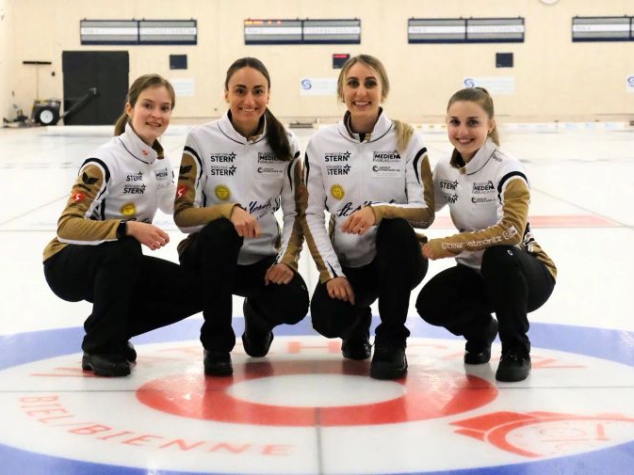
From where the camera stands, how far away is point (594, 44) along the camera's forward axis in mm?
25275

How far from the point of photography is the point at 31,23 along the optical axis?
24882 millimetres

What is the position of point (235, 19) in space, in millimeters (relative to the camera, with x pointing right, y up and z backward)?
(-2069, 5582, -25043)

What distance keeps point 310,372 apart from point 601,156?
1142 centimetres

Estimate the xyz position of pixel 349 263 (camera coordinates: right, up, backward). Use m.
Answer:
(0.11, -0.09, -3.32)

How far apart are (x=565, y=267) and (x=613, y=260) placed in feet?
1.13

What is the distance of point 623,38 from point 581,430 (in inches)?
972

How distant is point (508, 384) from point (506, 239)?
1.46 feet

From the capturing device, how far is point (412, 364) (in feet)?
10.4

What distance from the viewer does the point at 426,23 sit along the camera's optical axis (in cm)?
2502

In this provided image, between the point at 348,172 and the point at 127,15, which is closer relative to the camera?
the point at 348,172

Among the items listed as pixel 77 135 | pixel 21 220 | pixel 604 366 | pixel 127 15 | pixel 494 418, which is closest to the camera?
pixel 494 418

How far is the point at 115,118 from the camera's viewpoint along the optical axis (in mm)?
24981

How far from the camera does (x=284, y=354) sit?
3331 mm

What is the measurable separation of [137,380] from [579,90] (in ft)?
78.6

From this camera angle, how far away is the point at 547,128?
24.1 metres

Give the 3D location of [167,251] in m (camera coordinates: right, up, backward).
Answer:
(-0.86, -0.08, -5.64)

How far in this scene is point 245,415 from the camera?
8.51 feet

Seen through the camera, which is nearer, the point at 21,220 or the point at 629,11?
the point at 21,220

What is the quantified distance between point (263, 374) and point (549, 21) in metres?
23.9

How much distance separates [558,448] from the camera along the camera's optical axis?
90.7 inches

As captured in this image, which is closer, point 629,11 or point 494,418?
point 494,418

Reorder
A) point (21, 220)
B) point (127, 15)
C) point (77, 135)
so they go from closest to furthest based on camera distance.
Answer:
point (21, 220) → point (77, 135) → point (127, 15)
